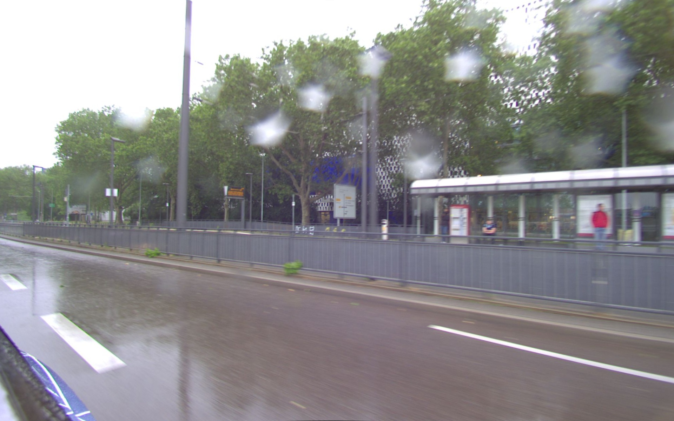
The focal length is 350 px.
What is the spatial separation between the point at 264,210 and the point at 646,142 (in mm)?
46123

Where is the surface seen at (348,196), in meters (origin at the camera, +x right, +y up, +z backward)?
(1.65, 1.17, -34.50)

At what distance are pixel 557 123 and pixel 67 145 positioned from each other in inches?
2763

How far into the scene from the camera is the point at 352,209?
35013mm

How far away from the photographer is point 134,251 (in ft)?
42.2

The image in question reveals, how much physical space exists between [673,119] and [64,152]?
81.2 m

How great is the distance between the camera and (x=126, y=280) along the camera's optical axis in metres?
13.4

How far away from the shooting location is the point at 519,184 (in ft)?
49.2

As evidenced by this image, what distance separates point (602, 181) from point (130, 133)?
6058 cm

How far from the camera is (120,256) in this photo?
1217 cm

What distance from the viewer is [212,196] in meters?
60.1

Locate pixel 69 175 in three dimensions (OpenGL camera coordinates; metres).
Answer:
(-56.79, 7.15, -75.74)

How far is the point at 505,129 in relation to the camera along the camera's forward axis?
103 ft

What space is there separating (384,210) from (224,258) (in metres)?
38.3

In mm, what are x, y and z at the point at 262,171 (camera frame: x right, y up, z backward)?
(-9596, 5092, -48727)

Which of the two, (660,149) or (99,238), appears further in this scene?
(660,149)

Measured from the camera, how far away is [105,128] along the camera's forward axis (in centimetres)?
7169

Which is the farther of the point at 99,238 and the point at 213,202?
the point at 213,202

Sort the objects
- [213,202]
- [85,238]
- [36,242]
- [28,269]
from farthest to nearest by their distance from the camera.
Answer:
[213,202], [36,242], [85,238], [28,269]

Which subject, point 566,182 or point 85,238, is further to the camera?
point 85,238

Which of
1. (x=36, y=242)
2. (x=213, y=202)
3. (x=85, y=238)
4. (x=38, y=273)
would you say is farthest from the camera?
(x=213, y=202)

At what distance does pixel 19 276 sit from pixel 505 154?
32.1m

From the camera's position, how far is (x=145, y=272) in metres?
12.2
